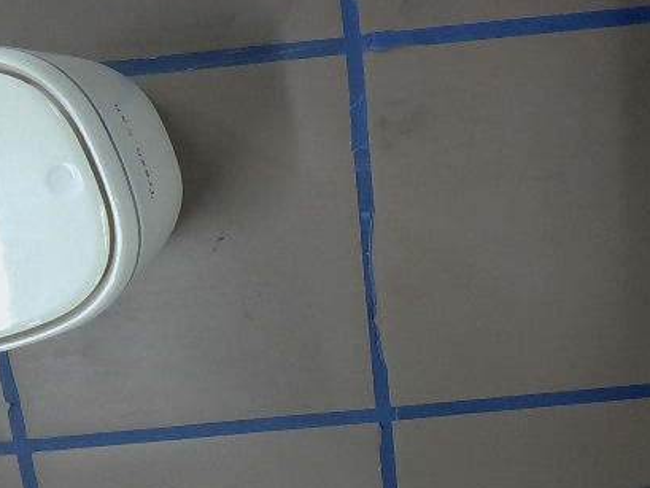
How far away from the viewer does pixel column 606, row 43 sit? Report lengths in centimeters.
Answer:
Around 42.8 cm.
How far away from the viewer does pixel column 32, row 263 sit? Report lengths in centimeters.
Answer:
Around 32.9 cm.
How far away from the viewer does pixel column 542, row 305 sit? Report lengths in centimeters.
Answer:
Around 47.0 cm.
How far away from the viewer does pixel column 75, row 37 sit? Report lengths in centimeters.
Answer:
Around 44.0 cm.
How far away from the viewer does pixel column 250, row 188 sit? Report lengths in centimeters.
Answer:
Around 45.9 cm.
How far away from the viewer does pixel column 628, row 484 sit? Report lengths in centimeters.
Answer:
Around 49.8 cm.
